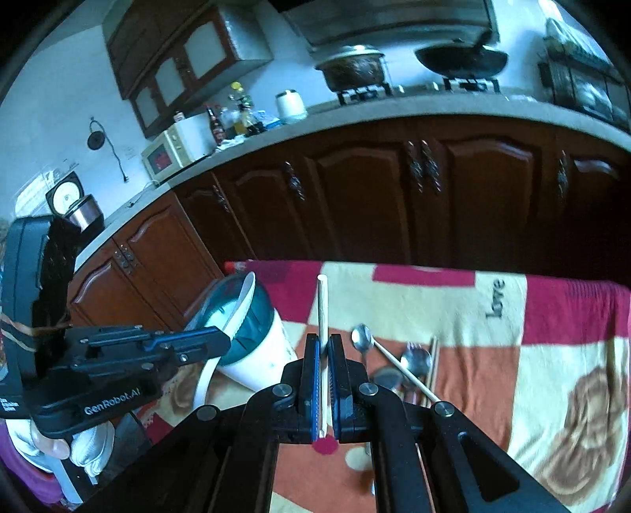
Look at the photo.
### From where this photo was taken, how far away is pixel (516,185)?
Close to 45.4 cm.

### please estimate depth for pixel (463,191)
Roughly 55.5 cm.

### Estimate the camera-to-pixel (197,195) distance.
103.4 cm, roughly.

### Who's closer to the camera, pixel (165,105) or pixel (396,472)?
Pixel (396,472), I think.

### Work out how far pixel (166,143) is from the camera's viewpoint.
About 108.0 cm from the camera.

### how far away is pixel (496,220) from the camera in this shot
I'd say 55.4 cm.

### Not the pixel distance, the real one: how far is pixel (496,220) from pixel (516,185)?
About 13.1 cm apart.

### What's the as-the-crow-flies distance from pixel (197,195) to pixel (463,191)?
Straight line: 111.1 cm.

